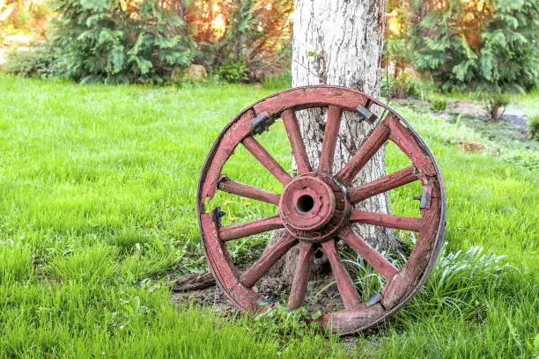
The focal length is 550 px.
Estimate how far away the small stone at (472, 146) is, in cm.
701.2
